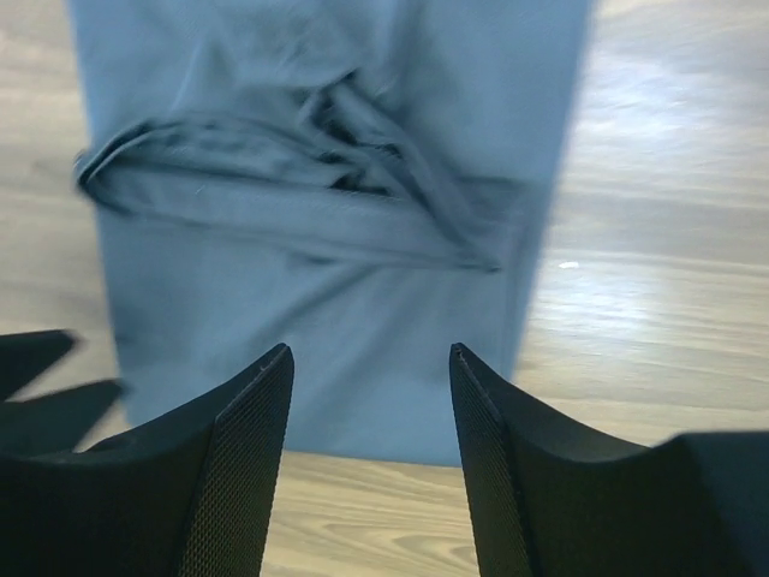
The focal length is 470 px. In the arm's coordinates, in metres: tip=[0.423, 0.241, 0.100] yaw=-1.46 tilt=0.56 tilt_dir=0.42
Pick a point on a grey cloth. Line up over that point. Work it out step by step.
Grey cloth: at (319, 177)
Spot straight below the gripper: (407, 275)
Error right in the image ≈ -0.040 m
Error up in the image ≈ 0.046 m
Image right, in the arm's axes = (cos(yaw), sin(yaw)) = (cos(-1.46), sin(-1.46)) = (0.111, -0.994)
Image up, in the arm's axes = (-sin(yaw), cos(yaw)) = (0.994, 0.111)
Move = error right × image right + error up × image up = -0.040 × (0.111, -0.994) + 0.046 × (0.994, 0.111) = (0.041, 0.045) m
Goal = tip + move = (0.423, 0.241) + (0.041, 0.045) = (0.464, 0.286) m
Length of the move = √(0.041² + 0.045²) = 0.061 m
Lined up before the move (within 0.02 m)? 0.061 ≥ 0.02, so no
